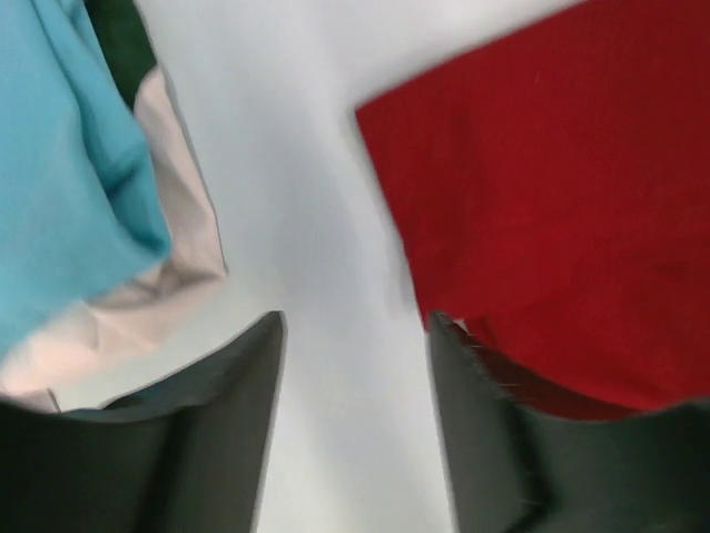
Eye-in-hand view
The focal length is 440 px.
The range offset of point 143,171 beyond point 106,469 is 160 mm.
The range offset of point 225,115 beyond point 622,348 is 38 mm.
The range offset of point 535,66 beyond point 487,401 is 115 mm.
